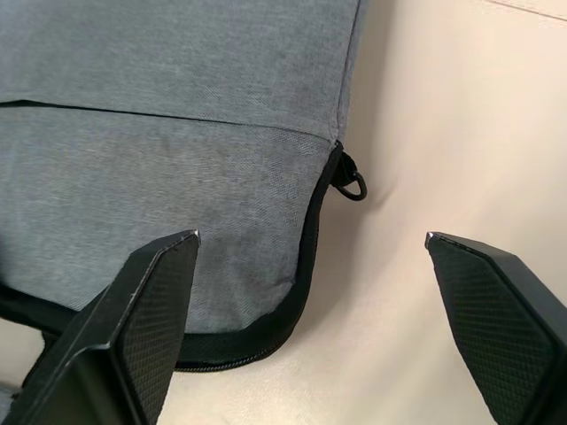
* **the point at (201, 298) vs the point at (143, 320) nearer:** The point at (143, 320)
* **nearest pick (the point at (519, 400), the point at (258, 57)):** The point at (519, 400)
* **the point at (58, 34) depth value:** 159 mm
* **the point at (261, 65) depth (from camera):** 133 mm
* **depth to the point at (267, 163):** 123 mm
